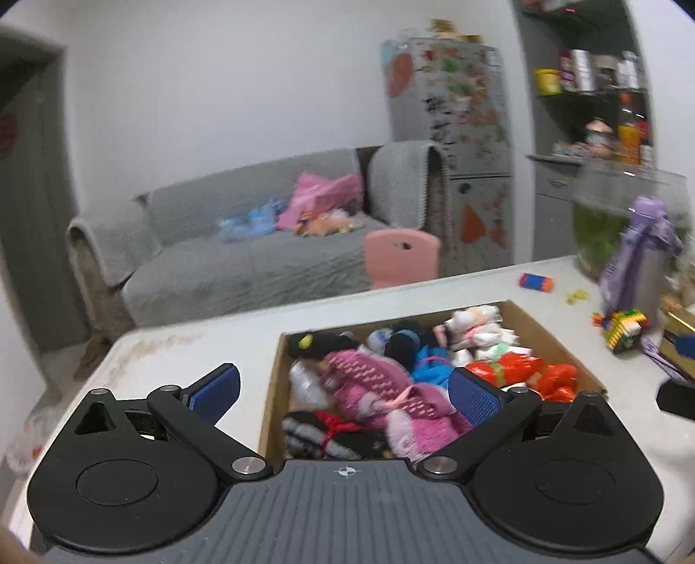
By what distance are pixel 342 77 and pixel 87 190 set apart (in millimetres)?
1666

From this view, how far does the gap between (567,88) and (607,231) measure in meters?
1.01

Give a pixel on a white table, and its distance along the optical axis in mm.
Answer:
(209,347), 501 mm

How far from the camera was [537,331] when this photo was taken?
0.35m

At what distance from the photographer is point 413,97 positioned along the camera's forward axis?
1.31m

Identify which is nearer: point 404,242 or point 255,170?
point 404,242

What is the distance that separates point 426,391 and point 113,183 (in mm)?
2011

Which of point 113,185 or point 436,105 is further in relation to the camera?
point 113,185

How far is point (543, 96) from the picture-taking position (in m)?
1.08

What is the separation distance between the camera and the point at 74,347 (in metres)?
1.56

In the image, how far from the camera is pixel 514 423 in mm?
75

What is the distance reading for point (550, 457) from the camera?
2.09 inches

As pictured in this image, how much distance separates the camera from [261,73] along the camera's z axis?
1448 mm

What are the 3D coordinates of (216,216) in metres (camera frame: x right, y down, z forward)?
(-0.679, -0.401, 1.557)

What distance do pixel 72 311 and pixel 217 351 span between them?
1873 mm

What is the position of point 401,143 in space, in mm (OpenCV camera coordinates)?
(229, -636, 1257)

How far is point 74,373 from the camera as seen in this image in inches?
50.54

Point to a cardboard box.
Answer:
[561,342]

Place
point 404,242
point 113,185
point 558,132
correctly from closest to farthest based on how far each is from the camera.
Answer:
1. point 404,242
2. point 558,132
3. point 113,185
